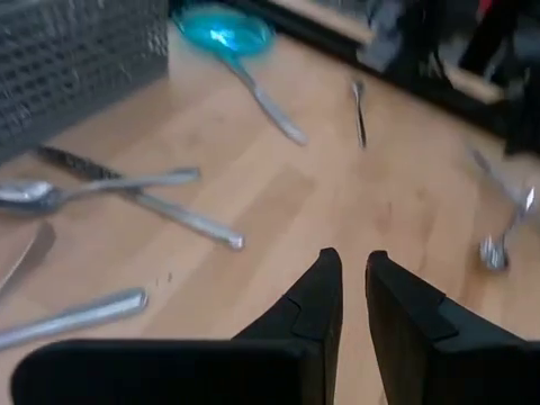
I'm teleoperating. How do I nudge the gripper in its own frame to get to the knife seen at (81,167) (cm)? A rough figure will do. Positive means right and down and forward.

(-25, 3, 25)

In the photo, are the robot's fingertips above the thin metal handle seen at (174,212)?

no

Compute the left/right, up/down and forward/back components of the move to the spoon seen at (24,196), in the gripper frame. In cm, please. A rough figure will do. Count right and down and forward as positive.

(-26, 4, 19)

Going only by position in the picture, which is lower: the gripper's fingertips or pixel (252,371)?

pixel (252,371)

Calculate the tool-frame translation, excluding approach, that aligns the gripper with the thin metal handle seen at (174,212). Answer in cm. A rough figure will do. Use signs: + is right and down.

(-15, 7)

